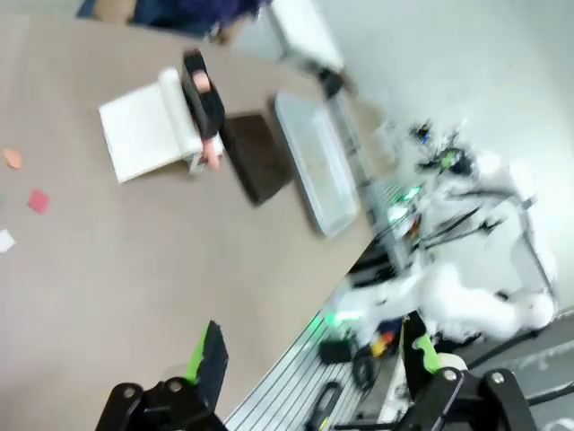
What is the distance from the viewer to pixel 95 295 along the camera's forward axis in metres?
0.293

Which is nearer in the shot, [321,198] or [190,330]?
[190,330]

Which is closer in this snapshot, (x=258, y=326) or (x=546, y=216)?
(x=258, y=326)

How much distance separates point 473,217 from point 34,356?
10.502ft

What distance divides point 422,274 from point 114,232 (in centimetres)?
89.9

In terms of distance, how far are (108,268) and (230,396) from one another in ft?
0.786

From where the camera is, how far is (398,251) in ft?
6.912

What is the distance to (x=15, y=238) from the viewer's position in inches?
9.17

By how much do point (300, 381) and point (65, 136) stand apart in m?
0.749

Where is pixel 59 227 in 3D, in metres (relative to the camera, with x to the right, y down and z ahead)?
(-0.235, 0.007, 0.279)

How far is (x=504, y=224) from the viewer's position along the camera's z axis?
3166mm

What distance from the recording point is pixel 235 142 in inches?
22.01

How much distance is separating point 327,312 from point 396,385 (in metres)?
0.425

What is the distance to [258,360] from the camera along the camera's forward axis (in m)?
0.473

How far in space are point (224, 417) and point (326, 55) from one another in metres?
1.437

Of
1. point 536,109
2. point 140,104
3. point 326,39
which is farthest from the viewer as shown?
point 536,109

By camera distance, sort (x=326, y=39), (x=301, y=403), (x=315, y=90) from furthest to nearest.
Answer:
1. (x=326, y=39)
2. (x=315, y=90)
3. (x=301, y=403)

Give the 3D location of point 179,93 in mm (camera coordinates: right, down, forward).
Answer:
(-129, -152, 357)

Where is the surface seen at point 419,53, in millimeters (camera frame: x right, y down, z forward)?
(1570, -1982, 3300)

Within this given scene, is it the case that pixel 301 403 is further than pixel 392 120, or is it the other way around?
pixel 392 120

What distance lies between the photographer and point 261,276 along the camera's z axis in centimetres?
54.2

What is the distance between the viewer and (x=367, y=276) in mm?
2208

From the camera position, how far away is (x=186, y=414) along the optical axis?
0.082 m
